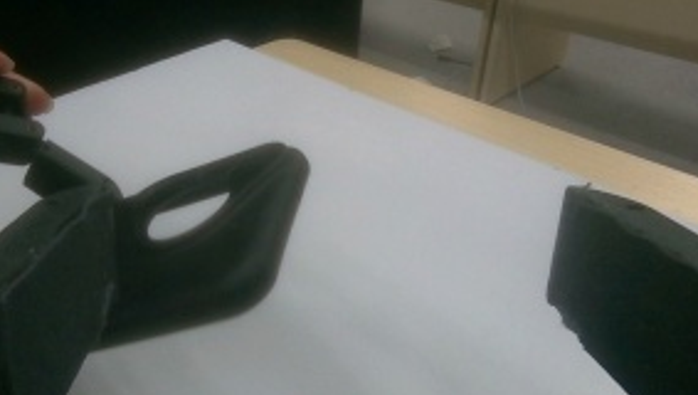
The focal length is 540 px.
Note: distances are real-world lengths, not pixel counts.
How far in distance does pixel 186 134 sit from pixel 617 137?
1672mm

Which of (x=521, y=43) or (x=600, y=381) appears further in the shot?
(x=521, y=43)

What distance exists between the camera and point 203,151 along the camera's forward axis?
1.365 feet

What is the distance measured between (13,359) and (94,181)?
166mm

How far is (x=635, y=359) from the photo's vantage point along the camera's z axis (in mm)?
86

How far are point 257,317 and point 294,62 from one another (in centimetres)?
38.7

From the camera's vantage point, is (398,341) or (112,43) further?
(112,43)

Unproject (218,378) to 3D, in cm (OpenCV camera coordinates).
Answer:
(-6.3, 8.7, 25.5)

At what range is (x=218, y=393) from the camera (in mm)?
248

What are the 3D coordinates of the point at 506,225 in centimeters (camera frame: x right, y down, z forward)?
(9.9, 1.8, 35.9)

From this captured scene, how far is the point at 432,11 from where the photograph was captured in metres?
2.53

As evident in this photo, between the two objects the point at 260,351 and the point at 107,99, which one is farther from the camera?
the point at 107,99

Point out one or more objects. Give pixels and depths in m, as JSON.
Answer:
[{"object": "case", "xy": [210, 235], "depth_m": 0.149}]

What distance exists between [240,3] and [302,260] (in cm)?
139.5

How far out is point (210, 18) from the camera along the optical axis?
1479 mm

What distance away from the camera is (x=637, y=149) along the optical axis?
5.676 ft

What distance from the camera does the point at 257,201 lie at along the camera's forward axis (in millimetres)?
154

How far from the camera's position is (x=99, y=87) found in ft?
1.65
